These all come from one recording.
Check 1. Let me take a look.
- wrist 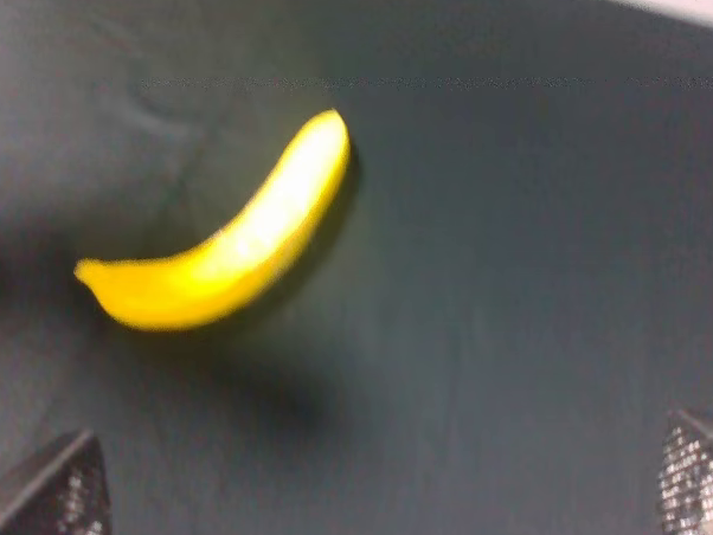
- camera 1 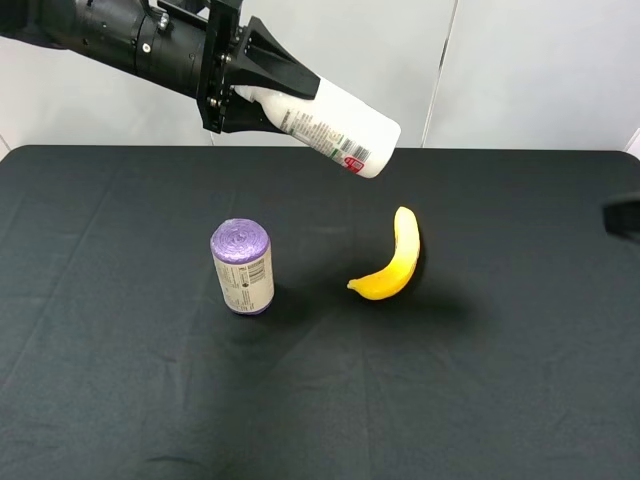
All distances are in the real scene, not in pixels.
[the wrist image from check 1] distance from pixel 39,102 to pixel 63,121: 2.4 centimeters
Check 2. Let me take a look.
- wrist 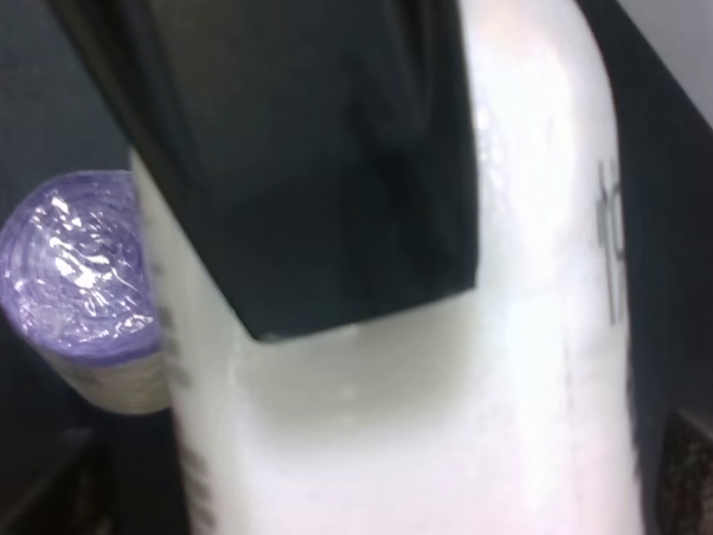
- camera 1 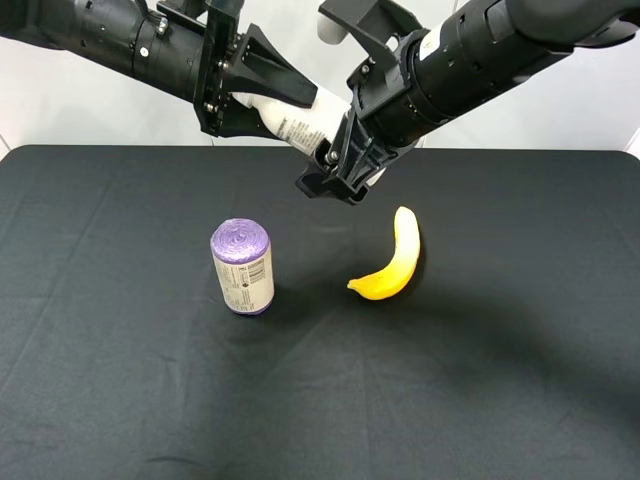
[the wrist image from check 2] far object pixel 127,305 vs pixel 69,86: pixel 69,86
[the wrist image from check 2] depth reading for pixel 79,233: 21.7 centimeters
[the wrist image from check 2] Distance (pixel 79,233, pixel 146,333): 3.6 centimeters
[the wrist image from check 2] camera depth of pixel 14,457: 30.5 centimeters
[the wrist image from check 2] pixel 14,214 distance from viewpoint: 21.6 centimeters
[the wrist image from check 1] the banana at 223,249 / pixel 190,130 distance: 11.8 centimeters
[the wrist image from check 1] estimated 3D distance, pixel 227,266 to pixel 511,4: 32.1 centimeters
